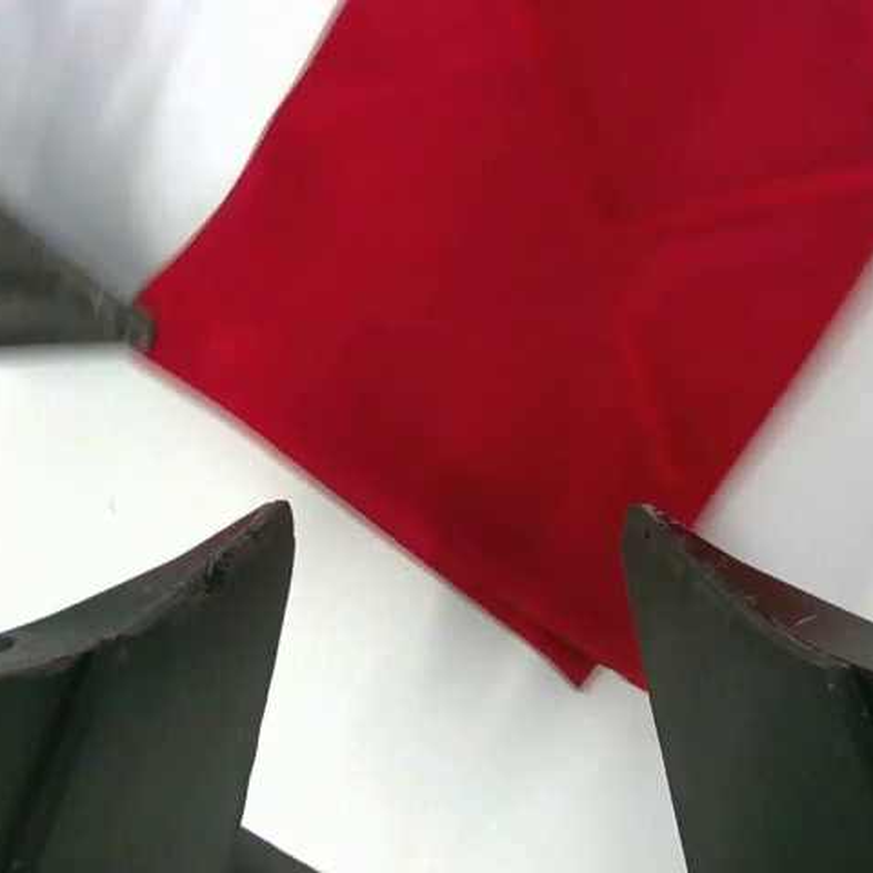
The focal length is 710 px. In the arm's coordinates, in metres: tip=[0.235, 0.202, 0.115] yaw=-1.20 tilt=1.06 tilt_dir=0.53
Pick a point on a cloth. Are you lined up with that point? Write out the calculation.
Cloth: at (531, 250)
Where the gripper would land, going straight down: (537, 531)
Error right in the image ~ 0.001 m
Error up in the image ~ 0.096 m
Image right, in the arm's axes = (cos(yaw), sin(yaw)) = (cos(-1.20), sin(-1.20)) = (0.362, -0.932)
Image up, in the arm's axes = (-sin(yaw), cos(yaw)) = (0.932, 0.362)
Move = error right * image right + error up * image up = 0.001 * (0.362, -0.932) + 0.096 * (0.932, 0.362) = (0.090, 0.034) m
Goal = tip + move = (0.235, 0.202) + (0.090, 0.034) = (0.325, 0.236) m
Length of the move = sqrt(0.090**2 + 0.034**2) = 0.096 m
Lined up (within 0.02 m)? 0.096 >= 0.02, so no
